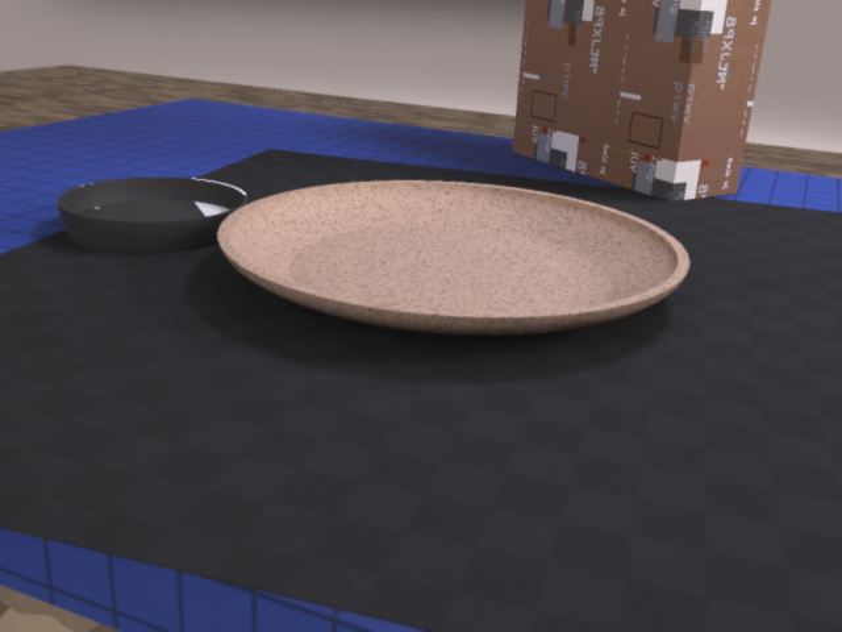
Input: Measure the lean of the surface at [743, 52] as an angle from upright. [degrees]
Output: 0°
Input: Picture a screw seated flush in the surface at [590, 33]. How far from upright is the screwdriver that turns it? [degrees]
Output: 90°
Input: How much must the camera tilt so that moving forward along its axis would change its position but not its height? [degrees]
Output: 21°
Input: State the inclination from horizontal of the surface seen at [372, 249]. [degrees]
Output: 0°
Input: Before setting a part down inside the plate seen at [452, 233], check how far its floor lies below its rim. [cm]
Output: 1.6 cm
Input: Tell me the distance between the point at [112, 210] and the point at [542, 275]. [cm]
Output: 21.3 cm
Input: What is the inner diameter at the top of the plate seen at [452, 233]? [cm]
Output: 18.2 cm
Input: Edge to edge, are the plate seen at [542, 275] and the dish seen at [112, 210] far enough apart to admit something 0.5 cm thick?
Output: yes
